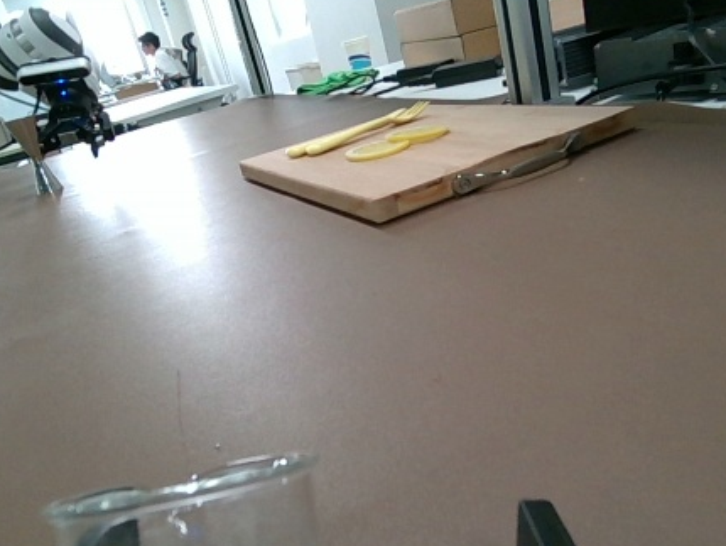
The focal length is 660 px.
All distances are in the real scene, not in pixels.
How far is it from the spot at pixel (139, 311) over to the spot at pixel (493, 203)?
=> About 0.233 m.
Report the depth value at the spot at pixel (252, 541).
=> About 0.170 m.
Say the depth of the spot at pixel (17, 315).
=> About 0.451 m.
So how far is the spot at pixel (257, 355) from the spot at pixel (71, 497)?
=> About 0.098 m.
